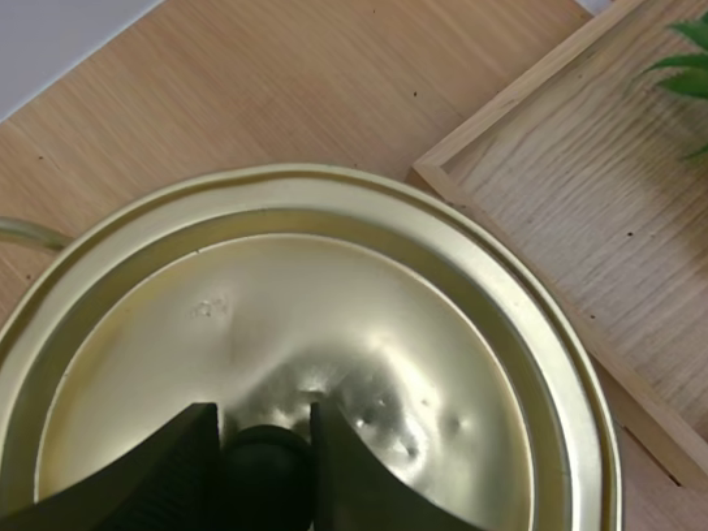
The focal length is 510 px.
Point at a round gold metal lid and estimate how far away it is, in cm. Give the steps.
Pixel: (267, 292)
Endpoints: (2, 331), (605, 408)
Size in the image = sqrt((605 - 2)**2 + (408 - 331)**2) = 608 px
True size ~ 16.1 cm
Distance from the camera = focal length * true size / size in the image = 510 * 16.1 / 608 = 13.5 cm
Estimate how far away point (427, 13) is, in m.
0.23
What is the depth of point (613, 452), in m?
0.13
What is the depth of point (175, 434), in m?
0.10
